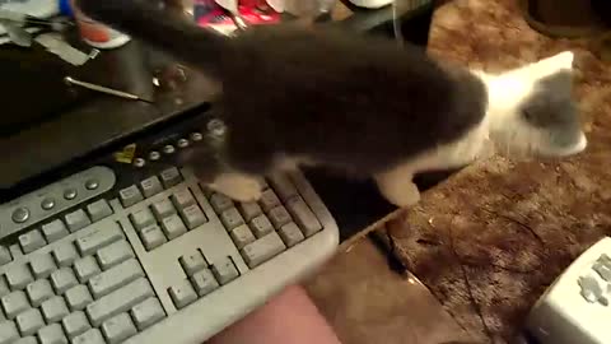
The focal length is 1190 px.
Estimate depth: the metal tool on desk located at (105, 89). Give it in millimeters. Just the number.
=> 1043
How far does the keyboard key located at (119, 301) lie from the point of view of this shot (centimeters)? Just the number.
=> 91.3
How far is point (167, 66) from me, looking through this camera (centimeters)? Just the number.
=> 106.9
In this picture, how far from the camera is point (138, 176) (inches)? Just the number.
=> 38.4
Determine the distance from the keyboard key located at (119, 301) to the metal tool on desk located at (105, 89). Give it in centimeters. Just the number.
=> 21.8
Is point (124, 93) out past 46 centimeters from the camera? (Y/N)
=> Y
